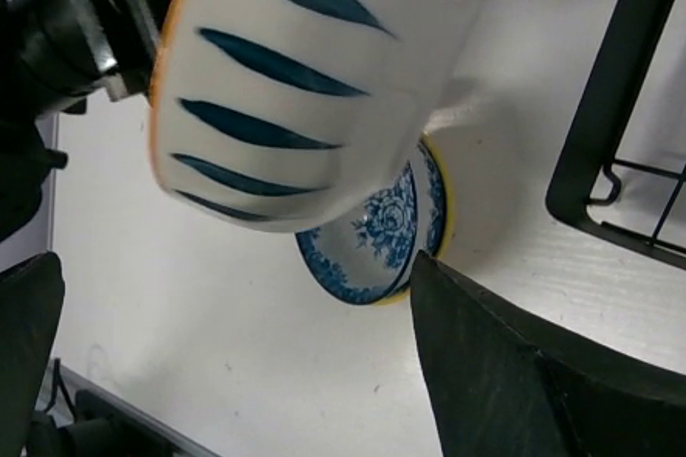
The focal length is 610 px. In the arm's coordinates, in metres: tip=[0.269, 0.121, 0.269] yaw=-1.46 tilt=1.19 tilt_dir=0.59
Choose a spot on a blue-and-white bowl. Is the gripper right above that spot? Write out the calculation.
Blue-and-white bowl: pixel (321, 17)
Spot straight below the gripper: (623, 258)
Offset right in the image ≈ 0.040 m (measured parallel to the ground, though from here the point appears left of the landing spot)
Offset up in the image ≈ 0.049 m
Image right, in the arm's axes = (cos(yaw), sin(yaw)) = (cos(-1.46), sin(-1.46)) = (0.111, -0.994)
Image up, in the arm's axes = (-sin(yaw), cos(yaw)) = (0.994, 0.111)
Move = offset right · image right + offset up · image up = 0.040 · (0.111, -0.994) + 0.049 · (0.994, 0.111) = (0.053, -0.034) m
Target = tip + move = (0.269, 0.121) + (0.053, -0.034) = (0.322, 0.087) m
Length of the move = √(0.053² + (-0.034)²) = 0.063 m
Lined up (within 0.02 m)? 0.063 ≥ 0.02, so no
